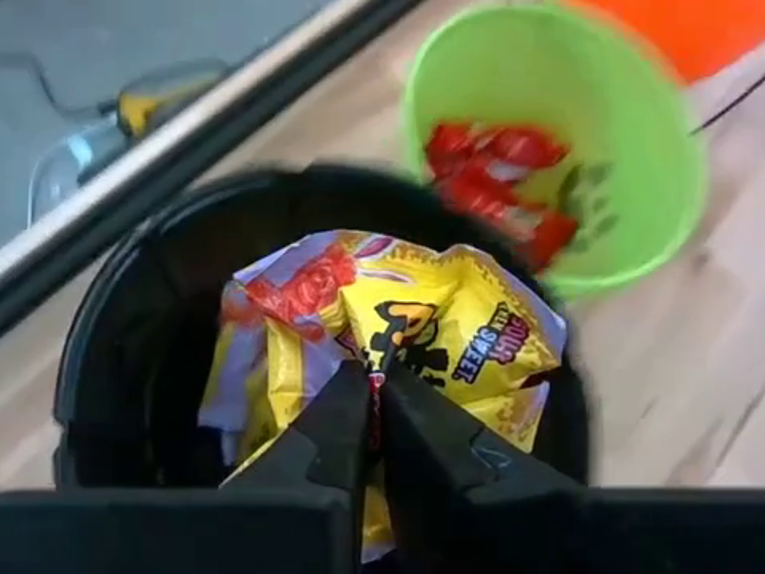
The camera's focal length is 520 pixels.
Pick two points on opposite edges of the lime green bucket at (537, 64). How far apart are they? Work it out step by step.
Physical size ≈ 14.6 cm
Opposite edges: (437, 33), (686, 238)
Size in pixels = √((686 − 437)² + (238 − 33)²) = 323 px
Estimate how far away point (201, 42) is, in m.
1.334
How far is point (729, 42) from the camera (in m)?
0.325
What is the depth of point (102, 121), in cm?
123.4
